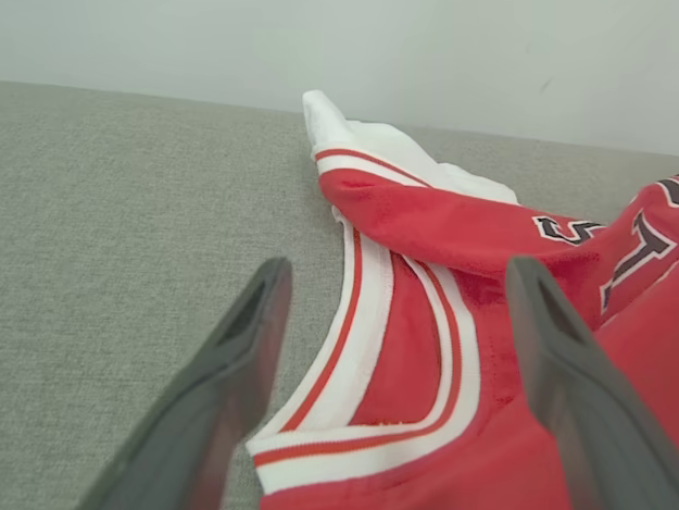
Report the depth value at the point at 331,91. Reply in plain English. The camera sees the point at 331,91 at a depth of 55.2 centimeters.
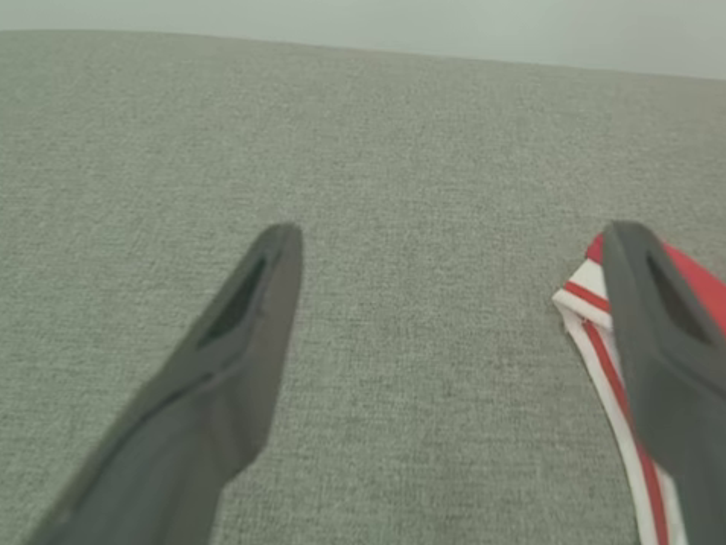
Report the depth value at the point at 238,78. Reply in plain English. The camera sees the point at 238,78 at a depth of 39.5 centimeters.
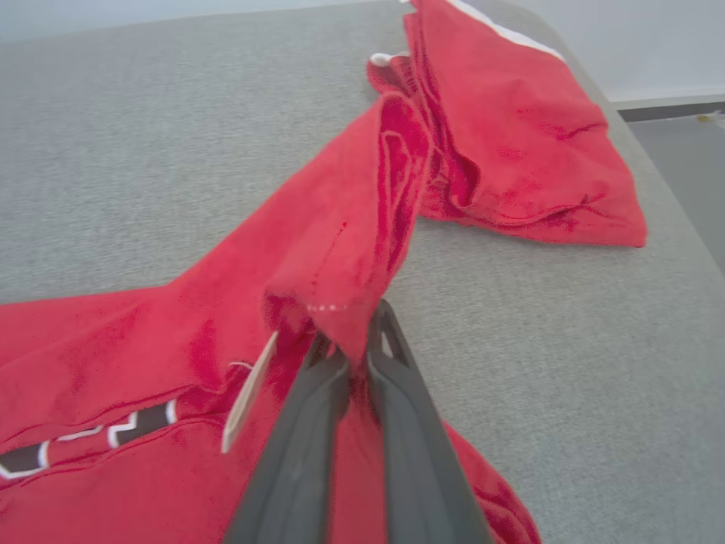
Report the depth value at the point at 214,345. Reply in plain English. The camera sees the point at 214,345 at a depth of 17.6 centimeters.
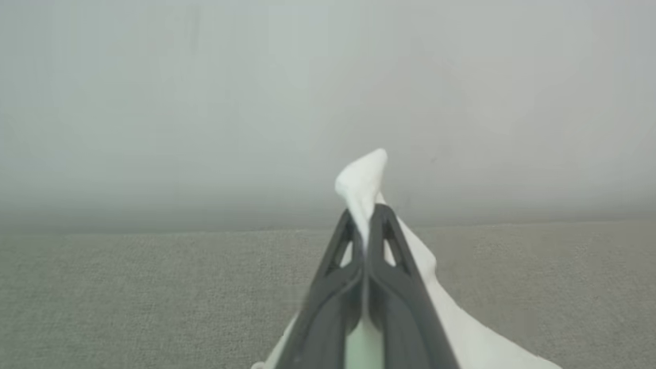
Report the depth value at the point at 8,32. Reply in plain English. The camera sees the point at 8,32 at a depth of 31.5 centimeters.
